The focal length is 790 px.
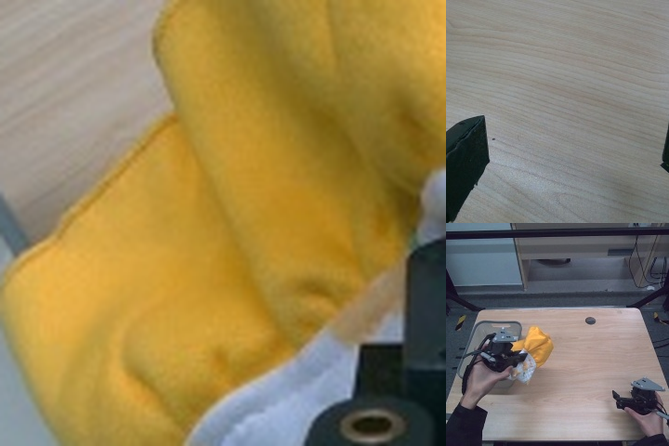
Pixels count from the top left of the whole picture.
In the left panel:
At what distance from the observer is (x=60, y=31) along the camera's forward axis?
440mm

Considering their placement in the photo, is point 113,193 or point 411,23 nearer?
point 411,23

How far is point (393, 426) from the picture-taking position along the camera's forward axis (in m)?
0.070

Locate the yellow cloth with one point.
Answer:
[414,95]

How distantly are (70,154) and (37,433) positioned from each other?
133mm

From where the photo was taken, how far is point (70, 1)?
17.69 inches

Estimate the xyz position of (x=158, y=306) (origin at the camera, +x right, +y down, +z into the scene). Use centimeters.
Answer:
(-1.2, 1.7, 16.9)

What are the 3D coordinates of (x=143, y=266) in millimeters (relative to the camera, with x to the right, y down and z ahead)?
(-16, 9, 178)

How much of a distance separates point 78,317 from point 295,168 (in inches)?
2.88

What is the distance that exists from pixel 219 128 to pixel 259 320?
35 millimetres

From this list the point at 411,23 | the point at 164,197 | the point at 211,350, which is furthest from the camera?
the point at 164,197

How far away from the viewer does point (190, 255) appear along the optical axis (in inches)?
6.74

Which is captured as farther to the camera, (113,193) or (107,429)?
(113,193)

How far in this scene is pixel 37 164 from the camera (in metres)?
0.398

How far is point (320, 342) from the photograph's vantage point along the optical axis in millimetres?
120

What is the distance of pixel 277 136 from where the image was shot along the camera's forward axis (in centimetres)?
13.3

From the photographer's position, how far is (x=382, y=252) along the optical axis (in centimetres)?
12.3

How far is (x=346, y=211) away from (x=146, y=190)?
6.5 centimetres
